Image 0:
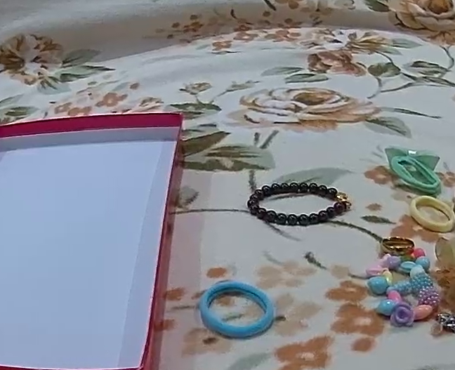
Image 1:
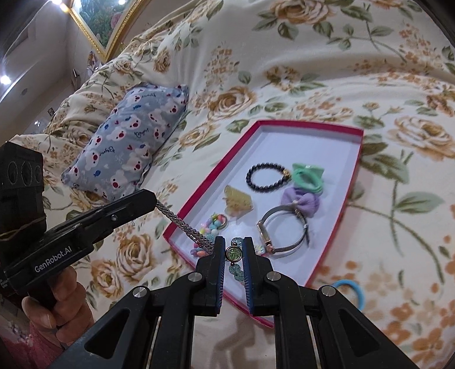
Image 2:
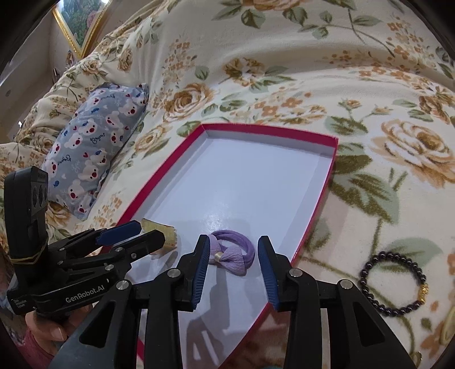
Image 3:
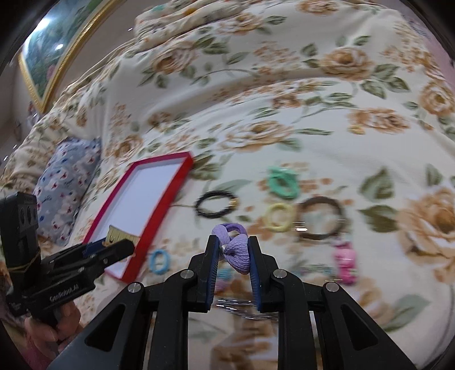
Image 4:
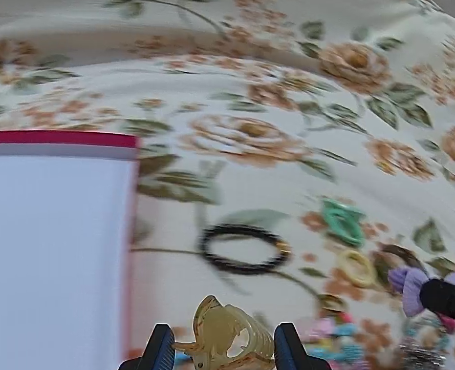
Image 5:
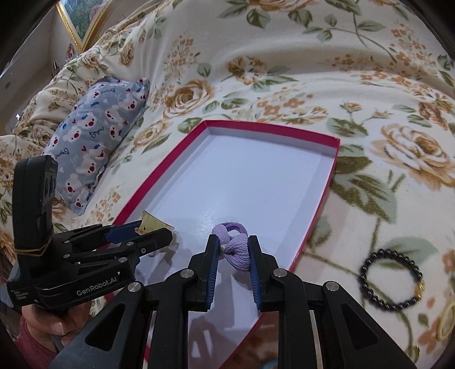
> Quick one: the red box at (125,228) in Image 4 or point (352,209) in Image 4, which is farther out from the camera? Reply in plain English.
Between point (352,209) in Image 4 and the red box at (125,228) in Image 4, the greater distance from the camera belongs to point (352,209) in Image 4.
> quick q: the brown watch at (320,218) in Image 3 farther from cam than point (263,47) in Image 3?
No.
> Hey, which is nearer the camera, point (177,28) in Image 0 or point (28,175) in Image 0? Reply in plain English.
The nearer to the camera, of point (177,28) in Image 0 and point (28,175) in Image 0, is point (28,175) in Image 0.
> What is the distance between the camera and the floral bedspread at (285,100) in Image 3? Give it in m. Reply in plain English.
Along the camera's viewing axis, the floral bedspread at (285,100) in Image 3 is 0.400 m out.
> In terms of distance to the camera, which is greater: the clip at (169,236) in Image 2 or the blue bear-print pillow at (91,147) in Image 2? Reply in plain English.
Comparing the clip at (169,236) in Image 2 with the blue bear-print pillow at (91,147) in Image 2, the object at greater depth is the blue bear-print pillow.
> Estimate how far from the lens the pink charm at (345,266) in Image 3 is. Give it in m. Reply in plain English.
The distance from the camera to the pink charm at (345,266) in Image 3 comes out to 0.125 m.
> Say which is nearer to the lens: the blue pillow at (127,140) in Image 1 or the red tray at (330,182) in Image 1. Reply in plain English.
The nearer to the camera, of the blue pillow at (127,140) in Image 1 and the red tray at (330,182) in Image 1, is the red tray.
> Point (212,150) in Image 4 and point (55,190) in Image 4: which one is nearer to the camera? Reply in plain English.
Measured from the camera, the closer of point (212,150) in Image 4 and point (55,190) in Image 4 is point (55,190) in Image 4.
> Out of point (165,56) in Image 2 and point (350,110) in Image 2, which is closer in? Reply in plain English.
Between point (165,56) in Image 2 and point (350,110) in Image 2, the lens is nearest to point (350,110) in Image 2.
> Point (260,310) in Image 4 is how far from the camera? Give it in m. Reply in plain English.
Seen from the camera, point (260,310) in Image 4 lies at a depth of 0.205 m.
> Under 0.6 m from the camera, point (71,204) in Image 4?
Yes.
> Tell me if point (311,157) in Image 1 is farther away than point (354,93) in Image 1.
No.
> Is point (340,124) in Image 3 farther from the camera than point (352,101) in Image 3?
No.
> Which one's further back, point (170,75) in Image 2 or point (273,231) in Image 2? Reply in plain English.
Comparing point (273,231) in Image 2 and point (170,75) in Image 2, the more distant object is point (170,75) in Image 2.
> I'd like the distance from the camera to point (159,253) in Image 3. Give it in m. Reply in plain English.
The camera sees point (159,253) in Image 3 at a depth of 0.235 m.
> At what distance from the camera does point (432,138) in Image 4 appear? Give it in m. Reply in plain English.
The distance between the lens and point (432,138) in Image 4 is 0.602 m.
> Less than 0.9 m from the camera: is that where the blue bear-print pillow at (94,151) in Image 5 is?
Yes.
